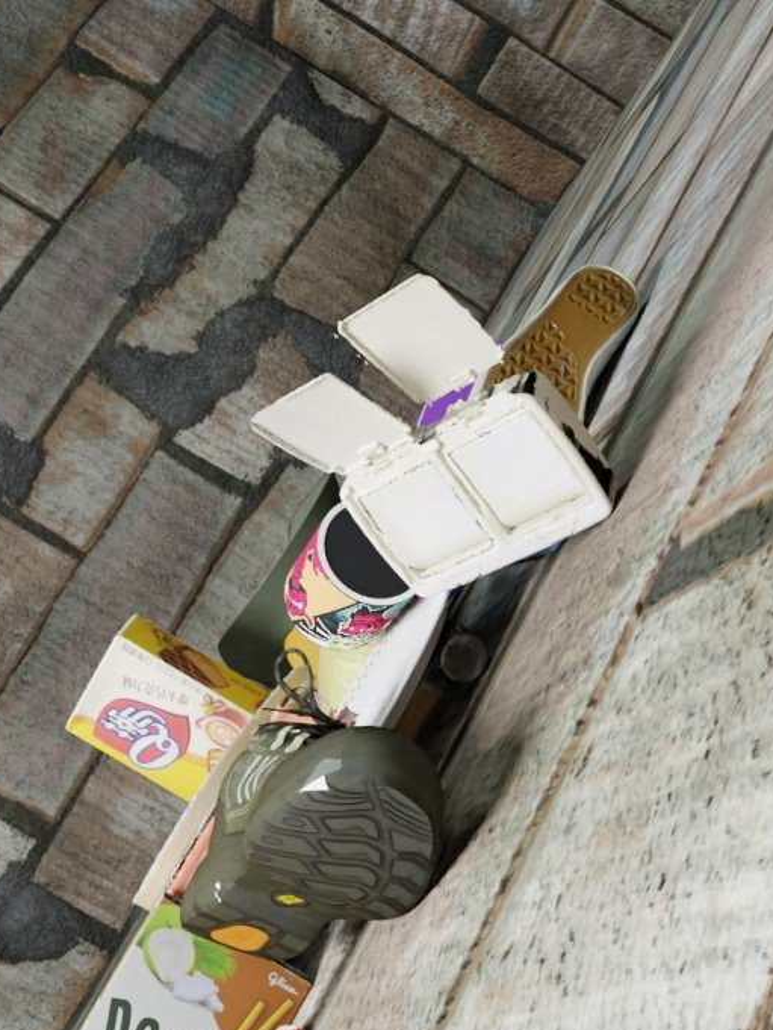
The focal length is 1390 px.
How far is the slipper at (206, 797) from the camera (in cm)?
109.5
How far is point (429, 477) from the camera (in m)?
0.758
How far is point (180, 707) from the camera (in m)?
1.217
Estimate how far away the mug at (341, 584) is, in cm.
100.2
